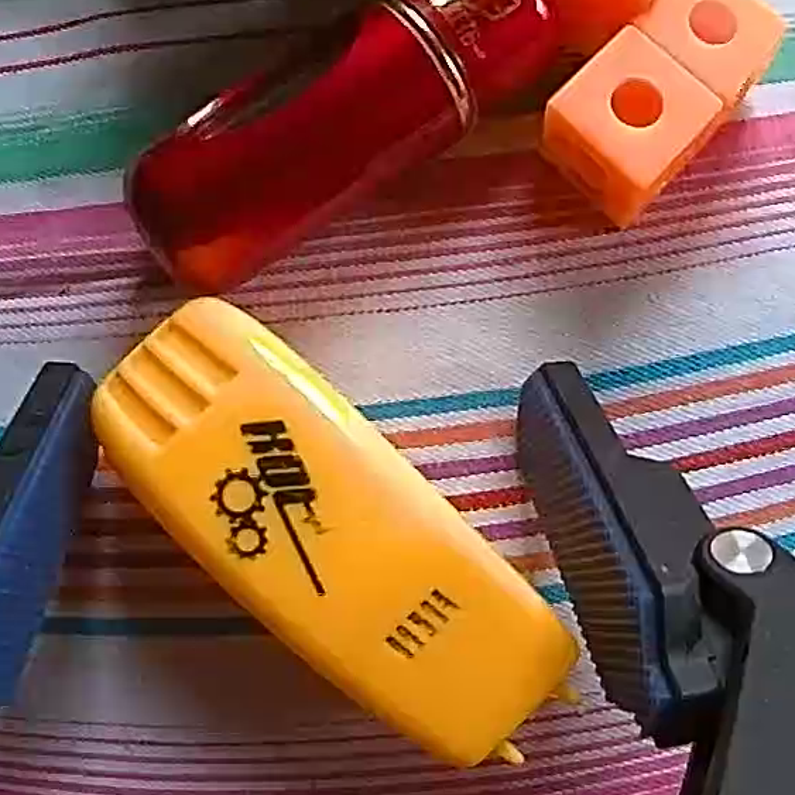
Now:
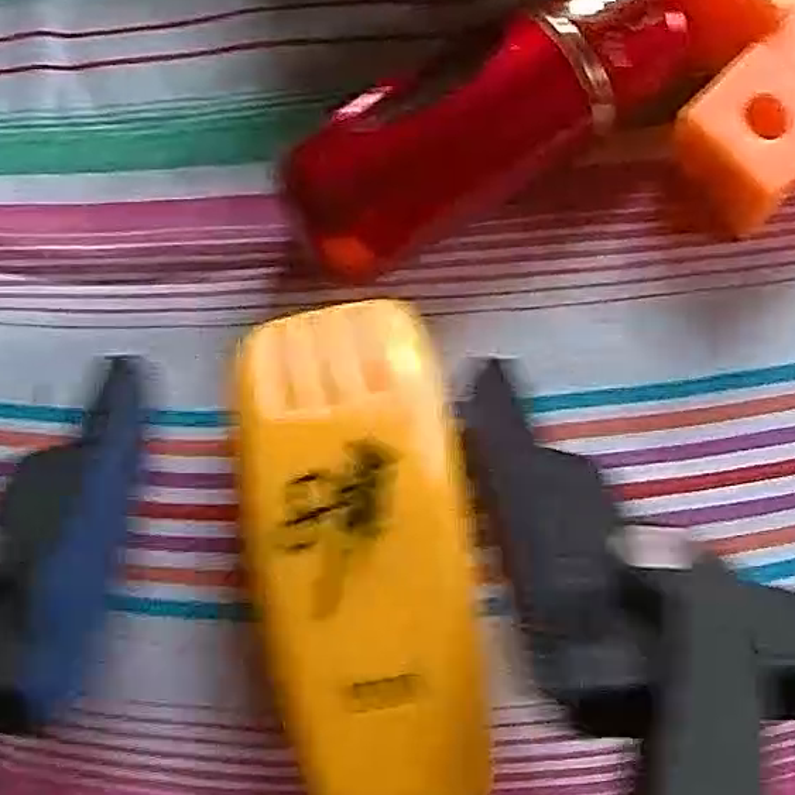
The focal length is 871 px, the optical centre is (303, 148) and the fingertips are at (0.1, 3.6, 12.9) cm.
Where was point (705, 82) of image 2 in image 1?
[575, 68]
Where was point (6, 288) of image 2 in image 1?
out of view
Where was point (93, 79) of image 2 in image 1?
out of view
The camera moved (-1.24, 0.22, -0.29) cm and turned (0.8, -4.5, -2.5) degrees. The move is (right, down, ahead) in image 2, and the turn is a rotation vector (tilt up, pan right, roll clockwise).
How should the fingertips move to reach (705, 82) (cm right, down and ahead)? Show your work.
In image 1: (575, 68)
Lens distortion: too large to triangulate
Depth ≈ 13.8 cm
Right of the camera ≈ 6.9 cm
Down from the camera ≈ -1.1 cm
From the fingertips = (right, down, depth) - fingertips = (6.9, -1.1, 13.8) - (0.1, 3.6, 12.9) = (6.8, -4.7, 0.9) cm
Would the fingertips close on that exact spot? no
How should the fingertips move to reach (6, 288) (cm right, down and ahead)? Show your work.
In image 1: out of view, so can't triangulate
Depth ≈ 15.0 cm
Right of the camera ≈ -5.4 cm
Down from the camera ≈ 2.5 cm
From the fingertips = (right, down, depth) - fingertips = (-5.4, 2.5, 15.0) - (0.1, 3.6, 12.9) = (-5.5, -1.1, 2.1) cm
Would the fingertips close on that exact spot? no
